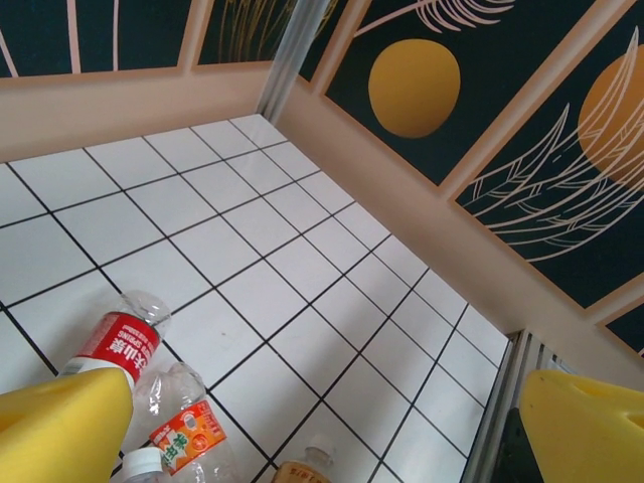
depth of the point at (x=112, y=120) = 24.1 in.
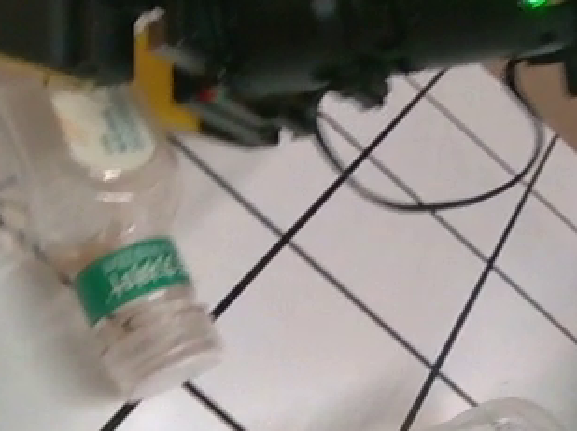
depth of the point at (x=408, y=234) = 16.4 in.
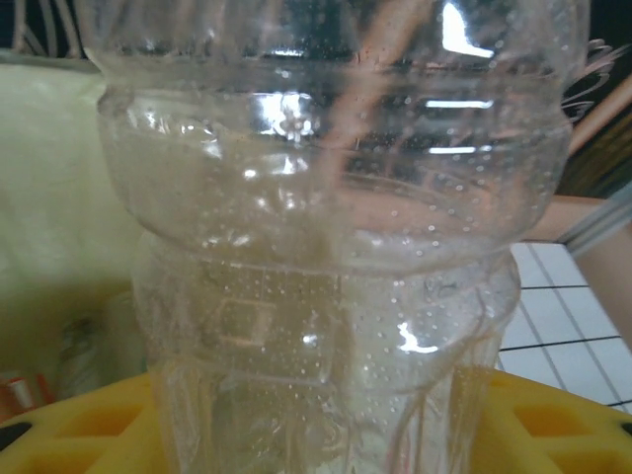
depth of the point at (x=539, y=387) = 3.1 in.
